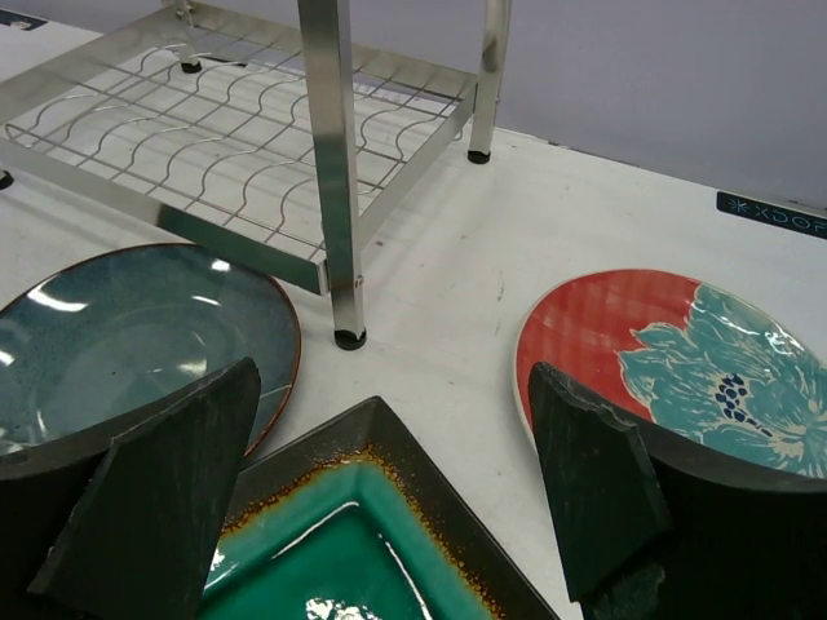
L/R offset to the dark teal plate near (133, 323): 19.5 cm to the left.
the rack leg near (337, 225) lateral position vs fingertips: 3.8 cm to the left.
